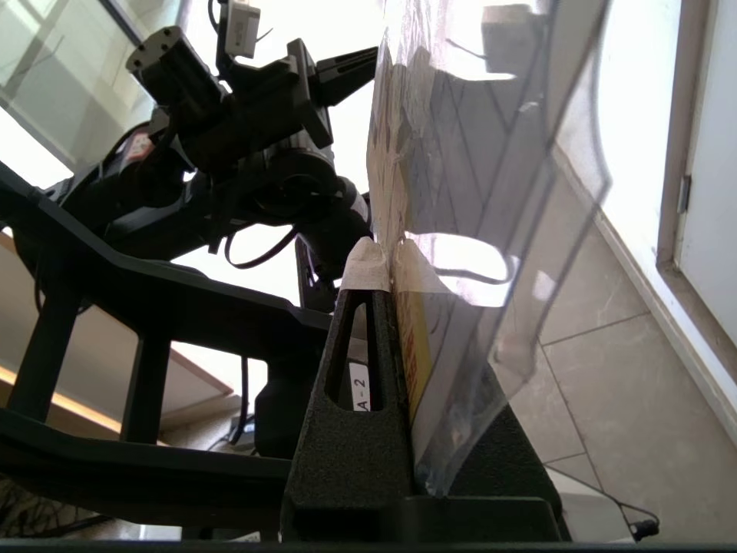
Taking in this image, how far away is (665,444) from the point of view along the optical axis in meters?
1.19

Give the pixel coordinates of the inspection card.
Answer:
[468, 153]

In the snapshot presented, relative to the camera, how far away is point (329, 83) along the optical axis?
392 millimetres

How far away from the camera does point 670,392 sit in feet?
4.08

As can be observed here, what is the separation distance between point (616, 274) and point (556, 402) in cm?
42.5

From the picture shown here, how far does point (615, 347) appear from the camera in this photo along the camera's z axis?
53.36 inches

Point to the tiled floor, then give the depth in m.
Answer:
(622, 399), 1.279 m

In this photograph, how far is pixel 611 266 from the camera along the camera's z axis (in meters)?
1.49

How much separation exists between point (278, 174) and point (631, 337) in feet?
4.06

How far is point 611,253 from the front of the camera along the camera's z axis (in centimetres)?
150.0

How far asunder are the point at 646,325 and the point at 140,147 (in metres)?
1.35

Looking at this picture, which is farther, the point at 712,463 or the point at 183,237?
the point at 712,463

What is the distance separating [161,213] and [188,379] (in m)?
0.91

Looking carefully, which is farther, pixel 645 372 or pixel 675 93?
pixel 645 372

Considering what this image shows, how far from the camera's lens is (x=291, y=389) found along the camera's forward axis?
0.23 m

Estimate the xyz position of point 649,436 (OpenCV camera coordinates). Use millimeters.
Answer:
(673, 385, 1213)

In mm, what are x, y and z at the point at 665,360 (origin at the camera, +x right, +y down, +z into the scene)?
(756, 214, 1288)

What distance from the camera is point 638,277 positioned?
1.36 metres
